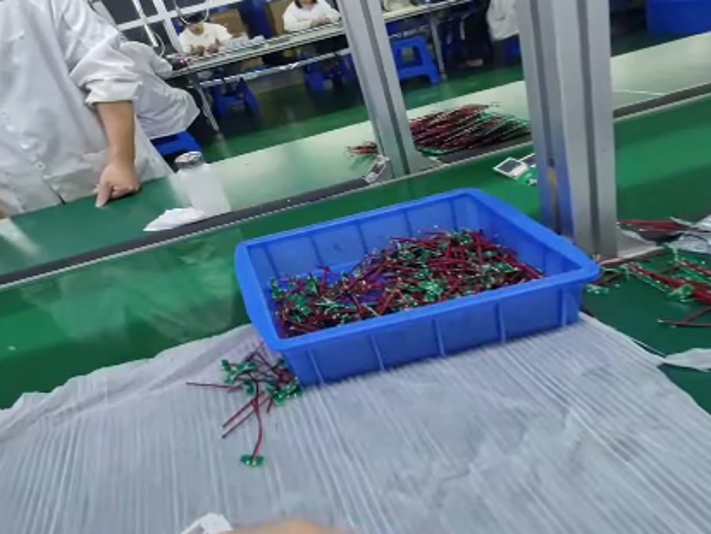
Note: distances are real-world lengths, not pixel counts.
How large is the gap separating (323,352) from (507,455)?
0.13 metres

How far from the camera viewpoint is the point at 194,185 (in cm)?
74.7

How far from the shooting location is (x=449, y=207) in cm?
55.0

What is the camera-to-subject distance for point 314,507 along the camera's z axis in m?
0.36

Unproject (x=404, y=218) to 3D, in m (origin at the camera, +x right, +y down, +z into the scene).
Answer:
(0.045, -0.063, 0.543)

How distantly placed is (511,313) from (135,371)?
307 mm

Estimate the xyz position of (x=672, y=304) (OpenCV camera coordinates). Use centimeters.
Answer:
(22.4, 3.0, 47.1)

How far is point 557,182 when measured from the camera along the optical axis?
469 mm

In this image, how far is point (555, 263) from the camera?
46.5cm

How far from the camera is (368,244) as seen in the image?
0.55m

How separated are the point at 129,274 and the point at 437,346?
35.50 inches

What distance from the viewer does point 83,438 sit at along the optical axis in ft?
1.38

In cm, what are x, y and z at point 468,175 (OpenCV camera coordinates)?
(15.6, -17.4, 80.5)

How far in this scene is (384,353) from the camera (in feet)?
1.42

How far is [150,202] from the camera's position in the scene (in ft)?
3.23
